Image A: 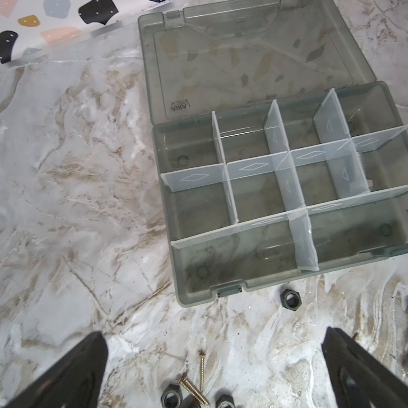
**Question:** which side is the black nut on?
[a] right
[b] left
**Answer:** a

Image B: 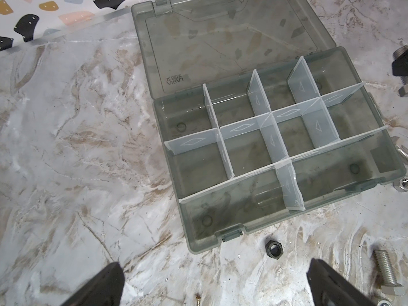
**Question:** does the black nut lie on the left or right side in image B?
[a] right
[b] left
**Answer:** a

